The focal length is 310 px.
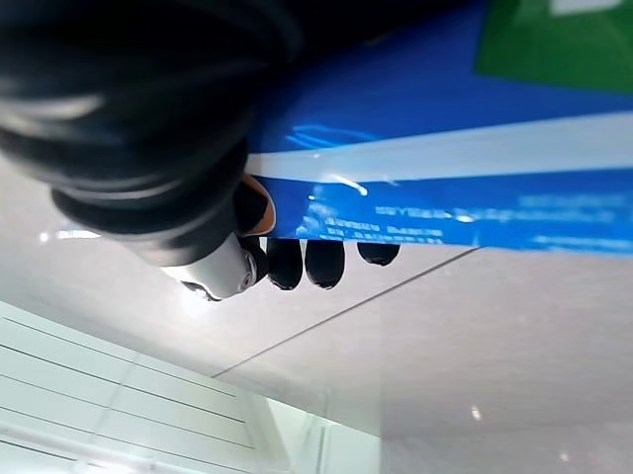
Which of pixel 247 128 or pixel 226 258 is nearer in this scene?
pixel 247 128

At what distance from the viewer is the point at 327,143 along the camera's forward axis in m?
0.067

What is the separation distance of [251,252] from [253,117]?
5.9 cm

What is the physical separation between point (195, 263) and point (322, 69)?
5.3 centimetres

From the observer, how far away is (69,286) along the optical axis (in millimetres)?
784

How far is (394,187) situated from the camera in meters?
0.066

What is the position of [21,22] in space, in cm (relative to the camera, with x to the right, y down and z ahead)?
(-3.7, -3.1, 4.1)

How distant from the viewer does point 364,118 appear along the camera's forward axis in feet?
0.200

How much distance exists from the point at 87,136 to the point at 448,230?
70 mm

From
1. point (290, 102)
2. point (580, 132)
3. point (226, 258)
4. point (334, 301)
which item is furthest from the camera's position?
point (334, 301)

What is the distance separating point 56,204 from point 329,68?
61 mm

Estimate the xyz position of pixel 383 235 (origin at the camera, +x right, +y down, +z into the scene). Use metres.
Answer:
(0.020, -0.004, 0.075)

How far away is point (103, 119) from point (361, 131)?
1.81 inches

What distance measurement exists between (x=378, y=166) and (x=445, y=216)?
0.017 metres

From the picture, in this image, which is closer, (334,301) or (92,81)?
(92,81)

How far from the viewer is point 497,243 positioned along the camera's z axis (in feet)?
0.206

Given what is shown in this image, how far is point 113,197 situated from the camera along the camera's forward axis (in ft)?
0.192

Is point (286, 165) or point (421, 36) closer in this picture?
point (421, 36)

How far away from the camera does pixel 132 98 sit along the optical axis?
0.049 m

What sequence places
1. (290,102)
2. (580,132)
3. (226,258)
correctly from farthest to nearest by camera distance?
(226,258), (290,102), (580,132)

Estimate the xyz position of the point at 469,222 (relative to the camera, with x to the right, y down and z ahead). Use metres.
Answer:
(0.033, -0.006, 0.062)

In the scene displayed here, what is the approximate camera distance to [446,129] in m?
0.055

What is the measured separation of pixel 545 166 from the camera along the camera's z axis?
50mm
